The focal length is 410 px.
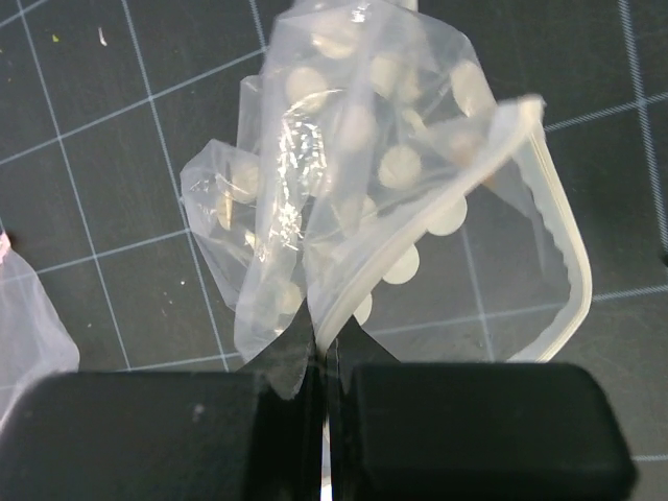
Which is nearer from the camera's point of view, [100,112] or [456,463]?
[456,463]

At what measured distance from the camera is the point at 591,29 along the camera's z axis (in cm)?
22.9

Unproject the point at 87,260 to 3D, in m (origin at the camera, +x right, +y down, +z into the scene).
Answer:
(-0.224, 0.007, 0.367)

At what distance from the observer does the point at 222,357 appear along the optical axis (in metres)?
0.340

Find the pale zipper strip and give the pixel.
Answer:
[570, 266]

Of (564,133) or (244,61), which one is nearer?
(564,133)

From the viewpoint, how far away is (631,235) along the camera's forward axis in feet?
0.786

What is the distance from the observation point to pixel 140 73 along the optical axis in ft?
1.051

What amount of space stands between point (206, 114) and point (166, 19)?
7.7 cm

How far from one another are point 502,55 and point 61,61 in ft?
1.142

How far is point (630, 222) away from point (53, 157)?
446 millimetres

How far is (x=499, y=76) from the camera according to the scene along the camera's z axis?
24.7 centimetres

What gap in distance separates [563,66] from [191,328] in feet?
1.067

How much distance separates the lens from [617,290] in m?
0.246

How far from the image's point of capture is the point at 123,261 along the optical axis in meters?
0.355

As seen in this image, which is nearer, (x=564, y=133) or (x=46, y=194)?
(x=564, y=133)

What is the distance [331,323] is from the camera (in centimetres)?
11.1

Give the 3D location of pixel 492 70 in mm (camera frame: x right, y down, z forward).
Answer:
(96, -111, 247)
